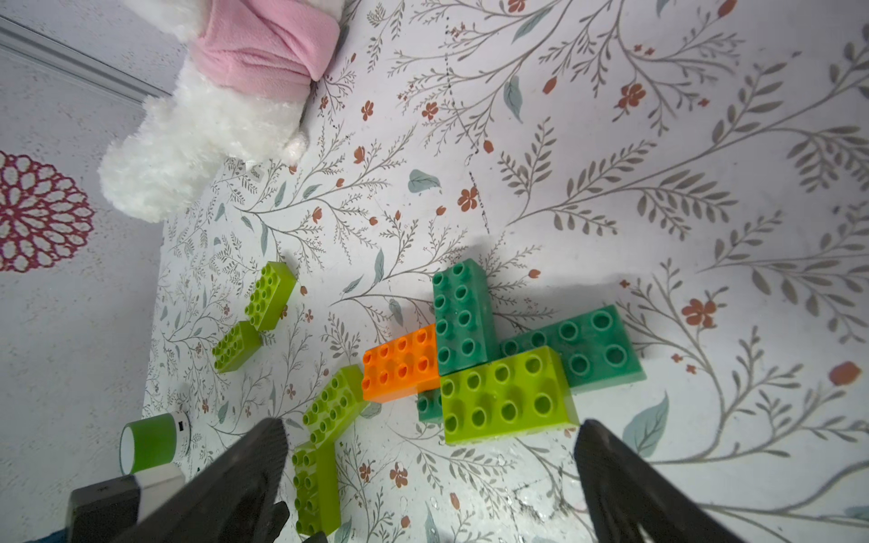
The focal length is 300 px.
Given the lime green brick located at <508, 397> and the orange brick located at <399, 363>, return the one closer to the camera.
lime green brick

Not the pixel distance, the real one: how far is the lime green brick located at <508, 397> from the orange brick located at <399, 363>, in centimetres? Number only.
7.8

